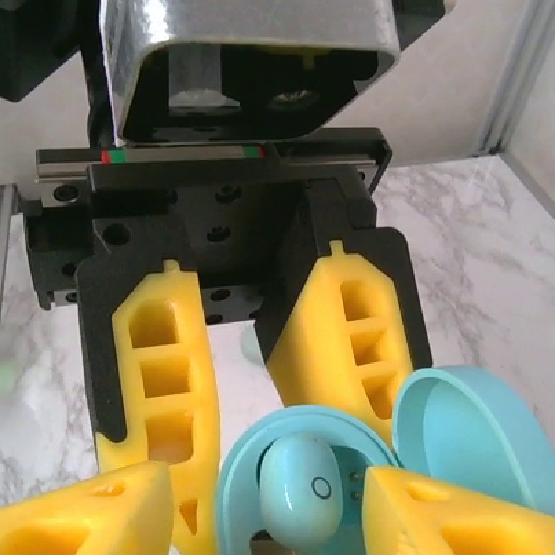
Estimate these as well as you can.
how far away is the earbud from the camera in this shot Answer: Approx. 100 mm.
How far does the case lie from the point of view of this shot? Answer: Approx. 107 mm.
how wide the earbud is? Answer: Approx. 15 mm.
